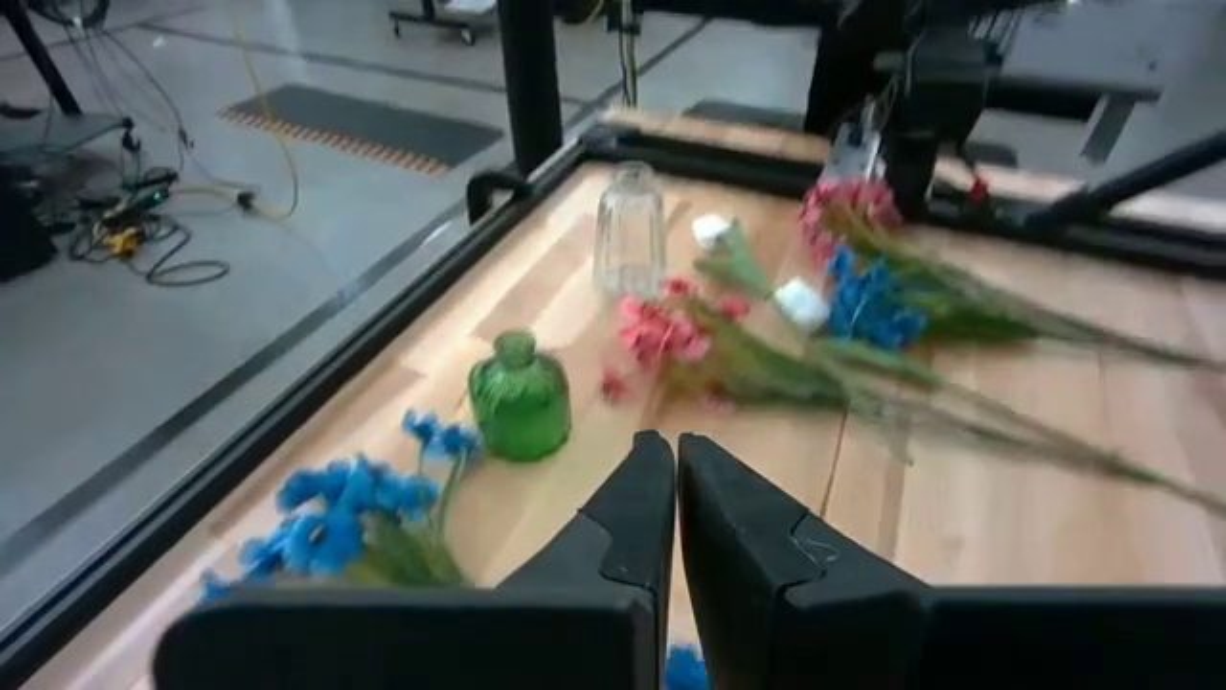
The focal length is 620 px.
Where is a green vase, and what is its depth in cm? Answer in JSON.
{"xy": [518, 382], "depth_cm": 39.9}
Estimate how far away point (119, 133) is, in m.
2.84
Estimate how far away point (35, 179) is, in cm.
246.9
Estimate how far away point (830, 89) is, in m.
0.92
